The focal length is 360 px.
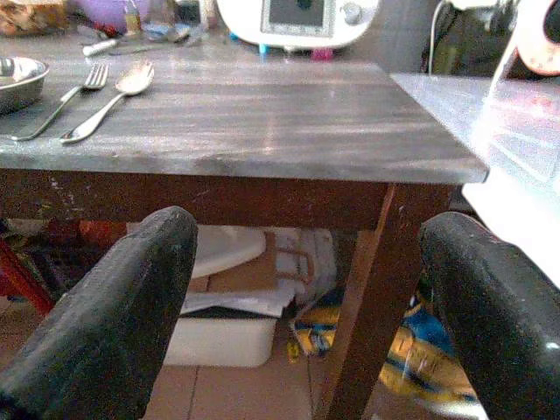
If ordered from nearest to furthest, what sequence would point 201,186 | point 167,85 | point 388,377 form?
point 201,186
point 167,85
point 388,377

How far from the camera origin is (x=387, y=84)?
0.51 meters

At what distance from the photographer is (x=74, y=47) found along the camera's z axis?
1.904 feet

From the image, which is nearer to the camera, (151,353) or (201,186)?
(151,353)

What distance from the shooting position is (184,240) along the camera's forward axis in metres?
0.09

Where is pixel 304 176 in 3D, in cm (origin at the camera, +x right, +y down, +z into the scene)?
(2.2, -2.3, 29.9)

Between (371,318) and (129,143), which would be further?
(371,318)

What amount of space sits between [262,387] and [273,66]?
740 millimetres

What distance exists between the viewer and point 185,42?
0.66 metres

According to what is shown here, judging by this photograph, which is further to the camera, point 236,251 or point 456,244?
point 236,251

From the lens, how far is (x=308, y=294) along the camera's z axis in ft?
2.71

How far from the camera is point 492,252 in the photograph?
0.07m

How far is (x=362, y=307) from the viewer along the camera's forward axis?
1.416 ft

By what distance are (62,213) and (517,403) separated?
1.255 ft

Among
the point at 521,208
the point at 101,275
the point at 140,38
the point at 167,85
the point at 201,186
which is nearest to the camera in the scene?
the point at 101,275

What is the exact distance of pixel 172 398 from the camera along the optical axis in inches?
33.03

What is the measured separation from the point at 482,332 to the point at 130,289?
70mm

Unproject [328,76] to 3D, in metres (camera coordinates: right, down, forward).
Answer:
(0.074, -0.189, 0.525)

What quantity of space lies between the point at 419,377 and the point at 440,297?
734mm

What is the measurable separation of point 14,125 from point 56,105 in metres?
0.05

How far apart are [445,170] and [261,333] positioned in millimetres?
638

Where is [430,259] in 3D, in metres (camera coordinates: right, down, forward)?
(0.042, 0.015, 0.097)

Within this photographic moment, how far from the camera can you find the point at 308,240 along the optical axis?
3.013ft
